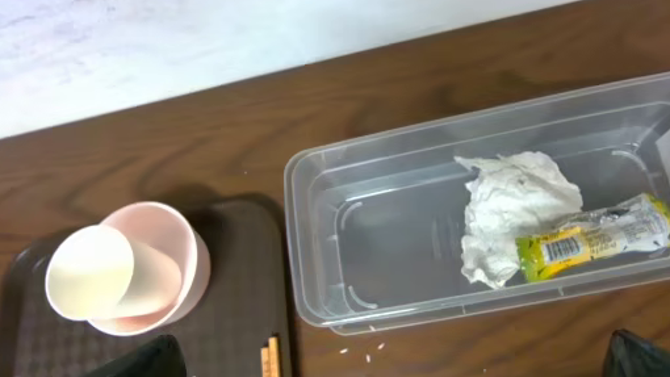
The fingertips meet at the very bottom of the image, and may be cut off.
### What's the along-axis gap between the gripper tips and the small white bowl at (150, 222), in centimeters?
Around 28.7cm

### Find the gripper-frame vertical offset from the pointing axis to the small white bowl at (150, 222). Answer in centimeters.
10.1cm down

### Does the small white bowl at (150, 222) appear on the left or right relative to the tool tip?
Left

